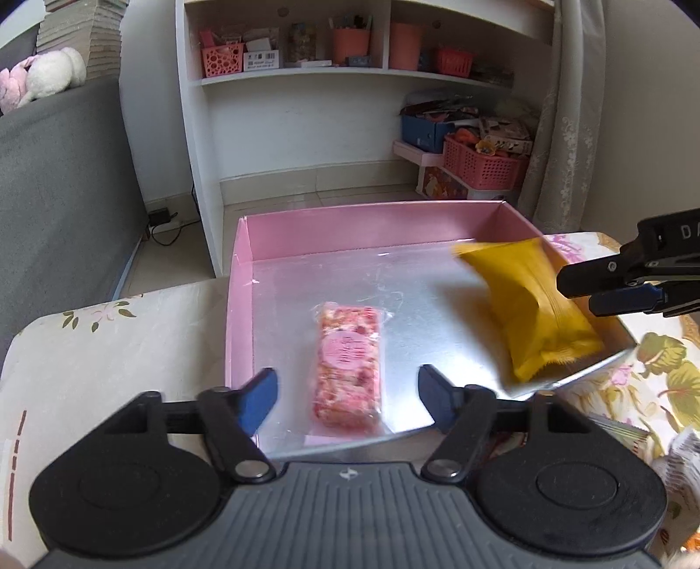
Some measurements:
Going to the yellow packet at pixel (545, 328) after the red packet at pixel (348, 382), would the gripper head left or right? Format: JSON
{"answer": "right"}
Would denying that the yellow packet at pixel (545, 328) is to the right of the red packet at pixel (348, 382) be a mistake? Format: JSON
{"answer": "yes"}
